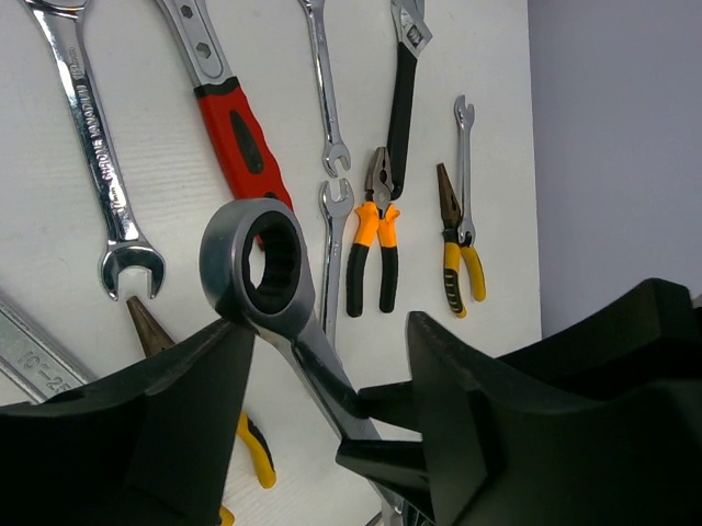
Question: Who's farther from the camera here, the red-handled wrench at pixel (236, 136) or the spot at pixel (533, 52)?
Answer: the spot at pixel (533, 52)

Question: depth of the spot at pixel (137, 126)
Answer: about 23.2 cm

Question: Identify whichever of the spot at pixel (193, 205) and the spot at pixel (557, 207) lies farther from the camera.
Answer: the spot at pixel (557, 207)

